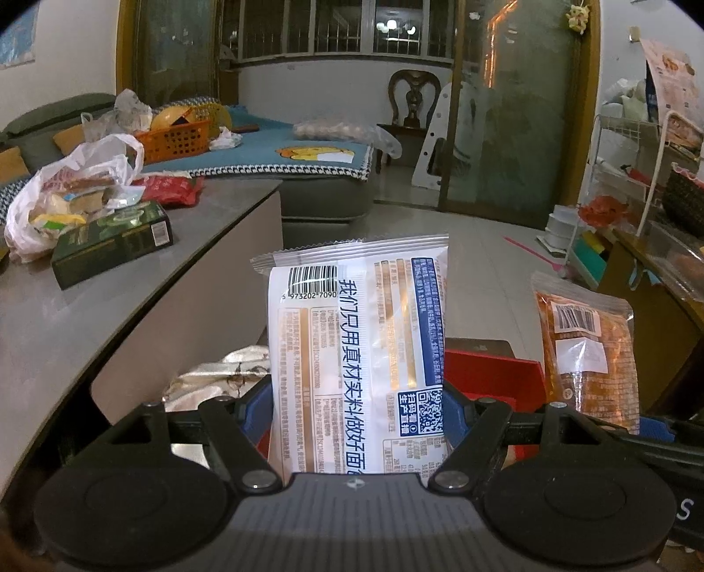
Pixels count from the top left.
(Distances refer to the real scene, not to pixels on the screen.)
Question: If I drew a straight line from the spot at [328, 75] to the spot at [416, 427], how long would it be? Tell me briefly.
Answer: roughly 10.5 feet

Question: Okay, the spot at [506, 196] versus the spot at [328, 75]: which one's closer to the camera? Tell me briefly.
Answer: The spot at [506, 196], I think.

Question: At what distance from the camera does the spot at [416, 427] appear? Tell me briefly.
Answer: That's 0.4 feet.

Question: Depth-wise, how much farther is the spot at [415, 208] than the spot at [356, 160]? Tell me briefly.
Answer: Roughly 3.2 feet.

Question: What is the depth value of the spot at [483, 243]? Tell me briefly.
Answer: About 4.7 feet from the camera.

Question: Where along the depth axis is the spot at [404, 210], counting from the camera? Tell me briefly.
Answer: Maybe 5.7 feet.

